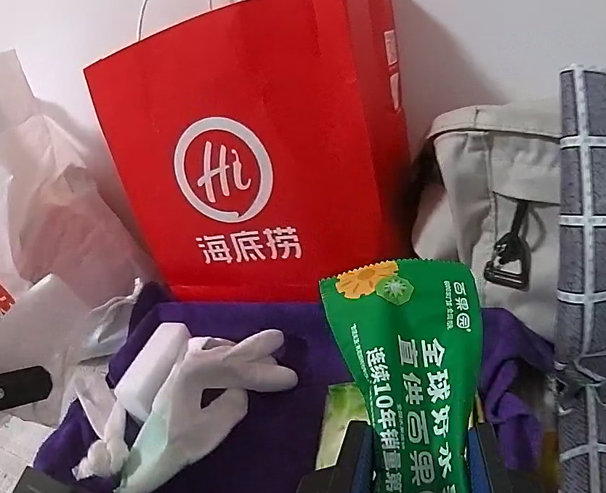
Prompt: What depth would a depth sensor at the camera report for the white fabric glove seen at (x=216, y=387) (cm)? Tell me briefly.
Response: About 30.9 cm.

Prompt: What depth would a depth sensor at the camera report for the beige canvas backpack seen at (x=485, y=191) (cm)? Tell me briefly.
Response: About 28.4 cm.

Prompt: What depth would a depth sensor at the camera report for the crinkled green foil snack packet seen at (x=405, y=424) (cm)? Tell me briefly.
Response: About 10.3 cm.

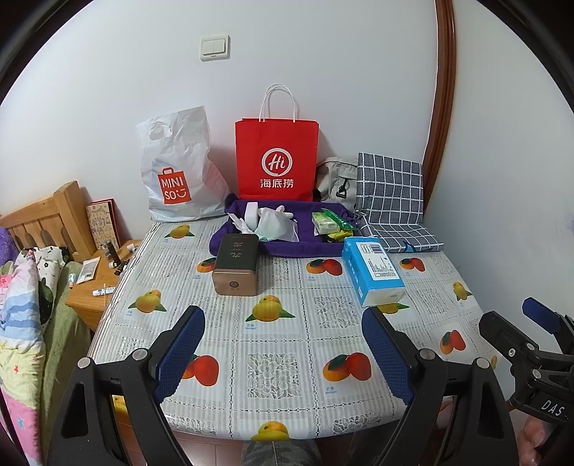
Prompt: What depth would a depth sensor at the camera report for pixel (x=177, y=288) (cm)? Tell me briefly.
Response: About 41.7 cm.

Prompt: What depth would a depth sensor at the camera report for the purple cloth tray seen at (x=287, y=248) (cm)? Tell me briefly.
Response: About 49.3 cm.

Prompt: What depth would a depth sensor at the camera report for pixel (x=318, y=100) (cm)? Tell me briefly.
Response: About 57.4 cm.

